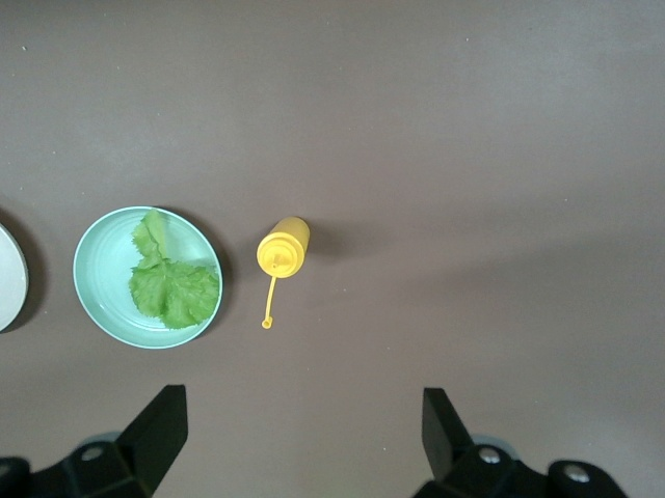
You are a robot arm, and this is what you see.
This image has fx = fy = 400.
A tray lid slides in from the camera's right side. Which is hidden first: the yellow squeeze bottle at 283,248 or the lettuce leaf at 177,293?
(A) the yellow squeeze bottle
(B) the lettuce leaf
A

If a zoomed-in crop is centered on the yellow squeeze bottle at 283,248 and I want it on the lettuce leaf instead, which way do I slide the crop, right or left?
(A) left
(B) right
A

